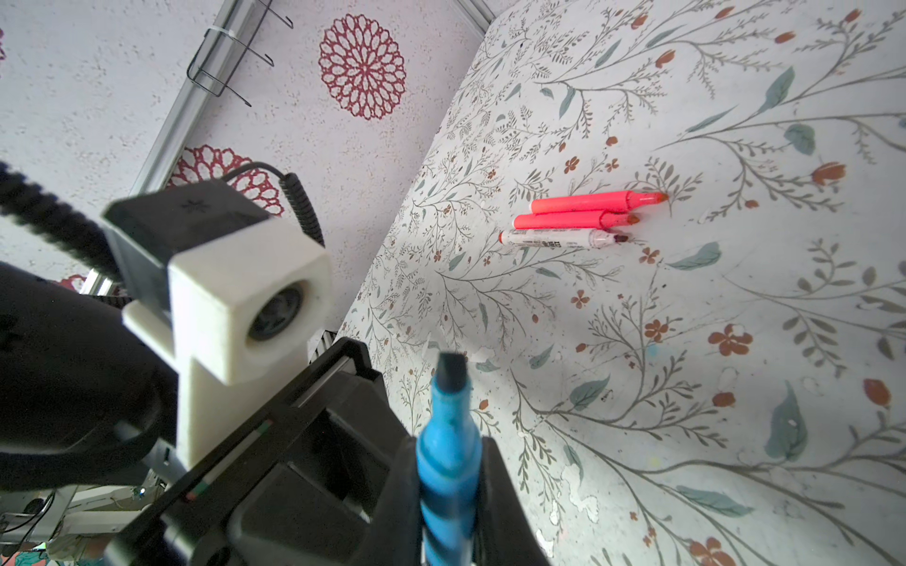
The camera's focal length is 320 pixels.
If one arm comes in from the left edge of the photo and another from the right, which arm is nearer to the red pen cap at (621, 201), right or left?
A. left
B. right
B
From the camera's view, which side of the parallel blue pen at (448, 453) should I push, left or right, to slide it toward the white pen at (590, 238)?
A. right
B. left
B
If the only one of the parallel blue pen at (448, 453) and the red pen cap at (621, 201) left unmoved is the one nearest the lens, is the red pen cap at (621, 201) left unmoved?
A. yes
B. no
B
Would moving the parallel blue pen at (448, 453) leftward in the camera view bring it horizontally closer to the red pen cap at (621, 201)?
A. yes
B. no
B
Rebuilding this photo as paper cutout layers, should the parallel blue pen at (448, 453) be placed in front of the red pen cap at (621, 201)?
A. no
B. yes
B
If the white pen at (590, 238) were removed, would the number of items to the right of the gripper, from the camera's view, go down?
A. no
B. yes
B
